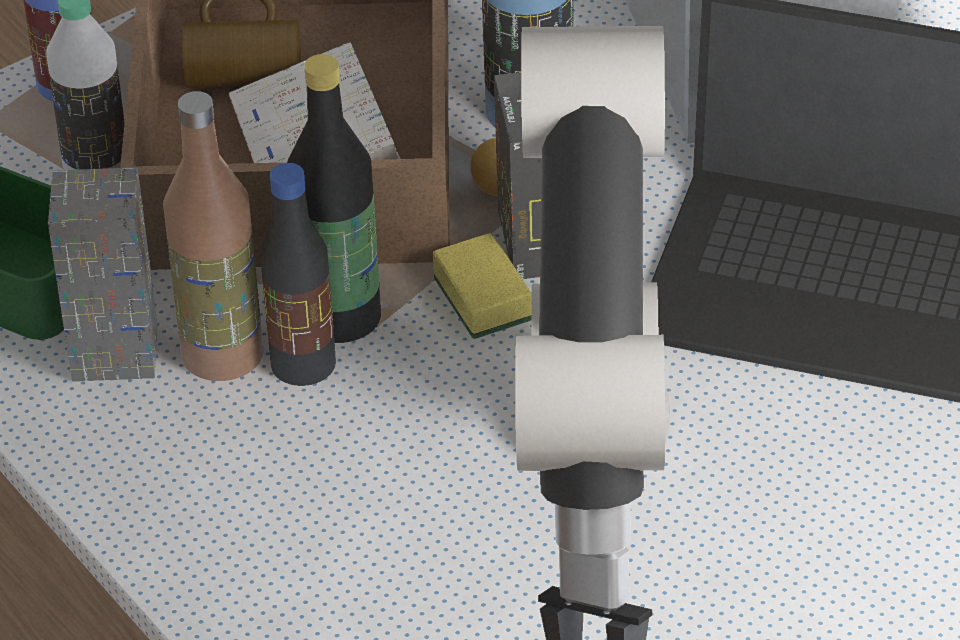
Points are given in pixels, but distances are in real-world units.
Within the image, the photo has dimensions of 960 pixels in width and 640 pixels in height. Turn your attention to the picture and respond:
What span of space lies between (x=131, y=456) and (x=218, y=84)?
493mm

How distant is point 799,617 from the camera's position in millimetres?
3005

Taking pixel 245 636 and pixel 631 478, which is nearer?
pixel 631 478

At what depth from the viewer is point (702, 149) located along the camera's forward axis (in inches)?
132.99

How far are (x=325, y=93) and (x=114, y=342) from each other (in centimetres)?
31.6

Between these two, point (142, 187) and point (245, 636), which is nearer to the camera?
point (245, 636)

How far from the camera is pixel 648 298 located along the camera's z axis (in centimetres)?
306.2

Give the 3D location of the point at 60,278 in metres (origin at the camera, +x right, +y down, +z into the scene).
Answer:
(-0.373, -0.037, 3.145)

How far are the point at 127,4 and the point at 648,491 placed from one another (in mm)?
2064

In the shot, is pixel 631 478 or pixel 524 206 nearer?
pixel 631 478

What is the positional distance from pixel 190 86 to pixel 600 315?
0.98m

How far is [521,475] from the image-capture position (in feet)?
10.28

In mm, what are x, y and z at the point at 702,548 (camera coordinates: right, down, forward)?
(193, 198, 3065)

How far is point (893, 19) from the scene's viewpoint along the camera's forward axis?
3404 mm

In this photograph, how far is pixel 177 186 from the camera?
3.10 metres

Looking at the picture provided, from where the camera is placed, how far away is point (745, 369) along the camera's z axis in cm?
322.3

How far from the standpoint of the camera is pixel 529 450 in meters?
2.60

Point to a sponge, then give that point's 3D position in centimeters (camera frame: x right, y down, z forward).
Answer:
(482, 285), at (0.2, -3.2, 326.1)
